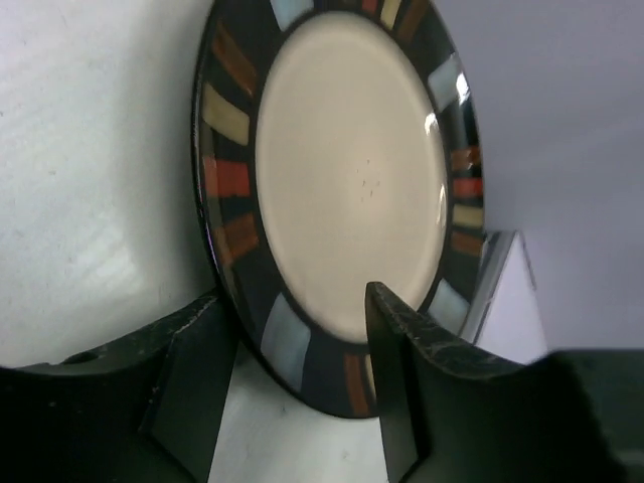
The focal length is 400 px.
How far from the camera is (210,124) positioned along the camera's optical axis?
121 mm

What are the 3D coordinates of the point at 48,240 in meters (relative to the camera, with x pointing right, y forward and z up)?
(-0.073, 0.108, 0.001)

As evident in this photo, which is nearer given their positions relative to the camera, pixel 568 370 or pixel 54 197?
pixel 568 370

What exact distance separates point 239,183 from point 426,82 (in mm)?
153

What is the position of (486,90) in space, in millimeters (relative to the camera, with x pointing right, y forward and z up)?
(141, 321, 127)

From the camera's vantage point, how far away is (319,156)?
17.9cm

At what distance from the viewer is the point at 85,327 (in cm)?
11.4

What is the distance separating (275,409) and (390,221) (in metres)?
0.12

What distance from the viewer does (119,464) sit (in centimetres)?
6.8

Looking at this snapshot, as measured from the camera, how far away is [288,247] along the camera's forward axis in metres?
0.17

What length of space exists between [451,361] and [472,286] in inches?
7.91

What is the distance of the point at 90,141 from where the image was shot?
0.12 metres

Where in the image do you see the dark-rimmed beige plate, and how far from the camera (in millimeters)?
[347,192], 193 millimeters

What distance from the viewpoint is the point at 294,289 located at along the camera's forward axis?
167 mm

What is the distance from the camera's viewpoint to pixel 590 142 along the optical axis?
1.022 ft

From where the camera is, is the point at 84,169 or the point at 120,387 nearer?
the point at 120,387

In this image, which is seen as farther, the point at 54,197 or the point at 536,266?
the point at 536,266

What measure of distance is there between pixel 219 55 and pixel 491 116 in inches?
11.04
